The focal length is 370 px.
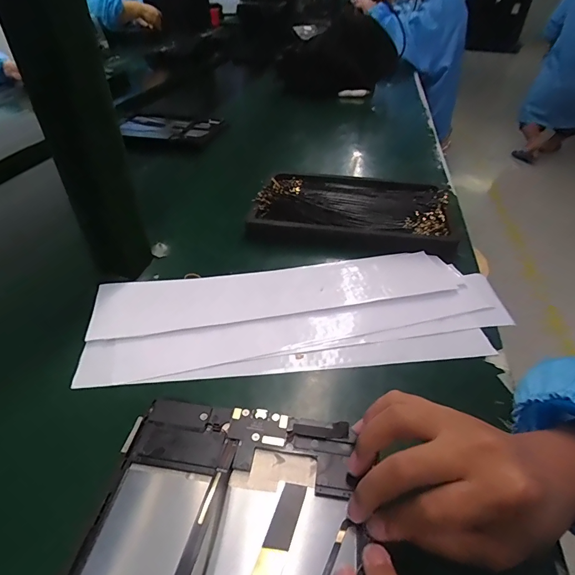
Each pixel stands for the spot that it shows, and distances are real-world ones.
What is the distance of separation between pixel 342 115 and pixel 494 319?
2.717 ft

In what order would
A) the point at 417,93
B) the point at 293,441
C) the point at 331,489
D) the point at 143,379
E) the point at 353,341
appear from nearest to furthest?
the point at 331,489
the point at 293,441
the point at 143,379
the point at 353,341
the point at 417,93

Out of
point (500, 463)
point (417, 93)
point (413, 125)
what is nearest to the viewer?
point (500, 463)

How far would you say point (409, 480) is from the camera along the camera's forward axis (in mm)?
173

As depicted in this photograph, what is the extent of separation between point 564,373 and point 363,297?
212 millimetres

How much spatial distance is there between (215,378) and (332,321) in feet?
0.373

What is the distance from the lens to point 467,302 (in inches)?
14.08

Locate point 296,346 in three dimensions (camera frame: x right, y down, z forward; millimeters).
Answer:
(7, 50, 319)

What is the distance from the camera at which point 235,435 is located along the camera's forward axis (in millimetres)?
231

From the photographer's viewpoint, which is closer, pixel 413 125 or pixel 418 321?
pixel 418 321

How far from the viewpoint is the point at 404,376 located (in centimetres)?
30.3

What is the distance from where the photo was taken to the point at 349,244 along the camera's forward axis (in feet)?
1.417

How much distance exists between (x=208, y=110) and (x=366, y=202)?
1895mm

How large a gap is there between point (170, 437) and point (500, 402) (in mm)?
240

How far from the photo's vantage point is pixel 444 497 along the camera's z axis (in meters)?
0.169

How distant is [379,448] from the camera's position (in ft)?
0.651

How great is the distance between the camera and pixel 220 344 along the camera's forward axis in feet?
1.047

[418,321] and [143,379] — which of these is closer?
[143,379]

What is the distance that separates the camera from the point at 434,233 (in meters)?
0.427

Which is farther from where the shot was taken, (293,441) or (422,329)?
(422,329)

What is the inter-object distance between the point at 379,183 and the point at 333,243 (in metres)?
0.151

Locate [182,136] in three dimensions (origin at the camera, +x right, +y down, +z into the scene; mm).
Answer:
(-195, -280, 687)

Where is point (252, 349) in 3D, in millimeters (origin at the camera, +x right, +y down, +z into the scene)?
(-29, 53, 315)
